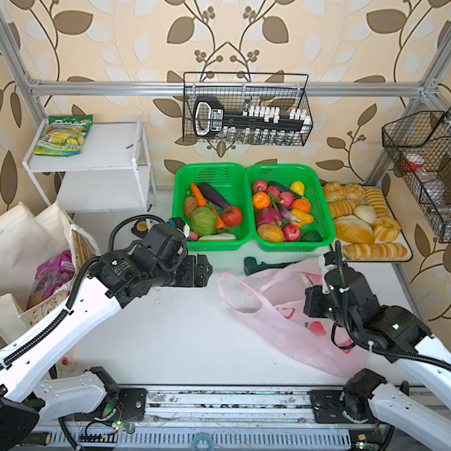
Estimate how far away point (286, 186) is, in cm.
118.6
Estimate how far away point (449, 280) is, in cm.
86.0
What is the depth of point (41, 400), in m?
0.480
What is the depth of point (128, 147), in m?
0.867
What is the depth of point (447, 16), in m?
0.800
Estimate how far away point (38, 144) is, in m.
0.848
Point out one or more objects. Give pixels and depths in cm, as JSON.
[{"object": "red tomato", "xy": [231, 217], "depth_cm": 104.3}, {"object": "magenta snack bag", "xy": [47, 278], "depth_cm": 84.1}, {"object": "yellow-green snack packet", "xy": [63, 136], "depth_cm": 85.5}, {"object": "white two-tier shelf", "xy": [112, 170], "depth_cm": 82.5}, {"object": "white-green cucumber", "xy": [222, 237], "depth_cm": 102.3}, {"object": "red-capped bottle", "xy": [413, 162], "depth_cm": 82.2}]
